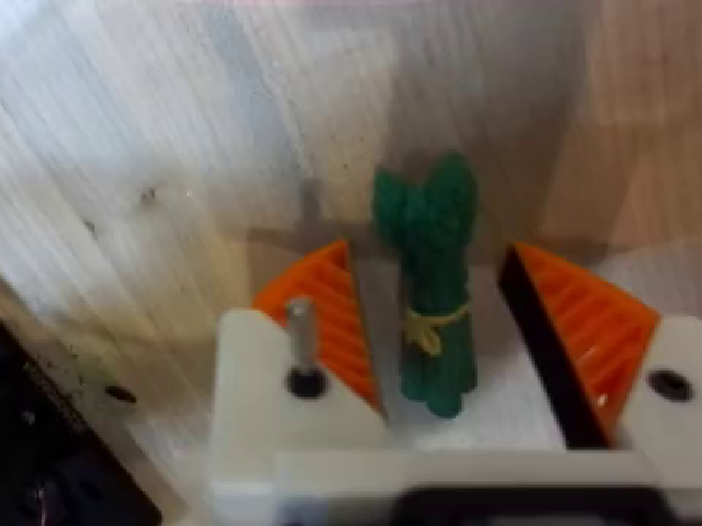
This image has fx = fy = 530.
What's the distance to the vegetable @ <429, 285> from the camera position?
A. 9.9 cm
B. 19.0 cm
B
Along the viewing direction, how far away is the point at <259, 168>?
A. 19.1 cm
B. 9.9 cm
A
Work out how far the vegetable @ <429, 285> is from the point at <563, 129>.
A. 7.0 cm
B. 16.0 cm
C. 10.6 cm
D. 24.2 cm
A
